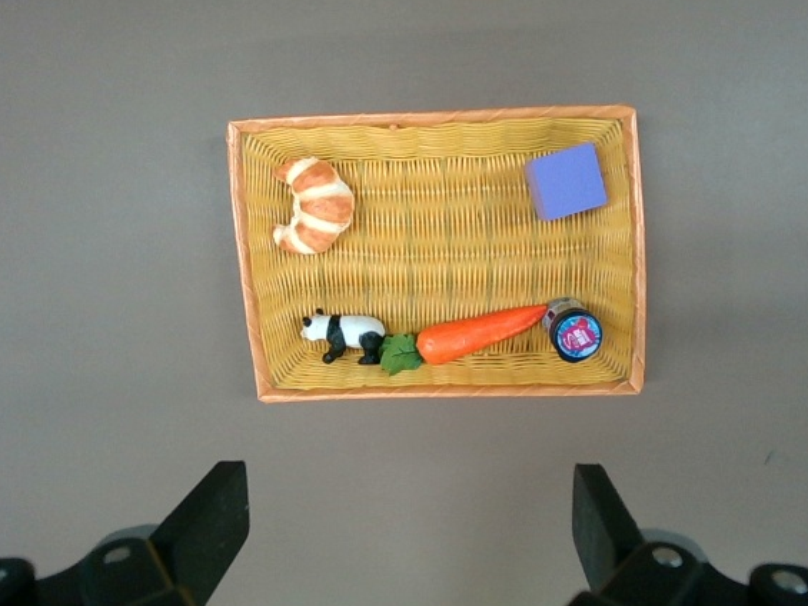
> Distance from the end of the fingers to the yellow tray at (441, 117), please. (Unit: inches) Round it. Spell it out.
seventeen inches
